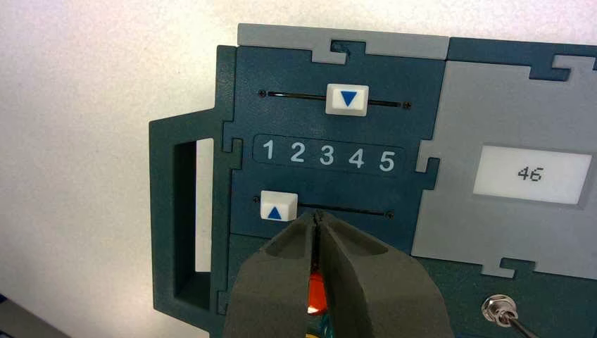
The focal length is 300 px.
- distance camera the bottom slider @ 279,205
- Approx. 5.9 in.
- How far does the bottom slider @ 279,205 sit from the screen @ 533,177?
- Approx. 4.9 in.
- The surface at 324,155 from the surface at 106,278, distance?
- Approx. 10.5 in.
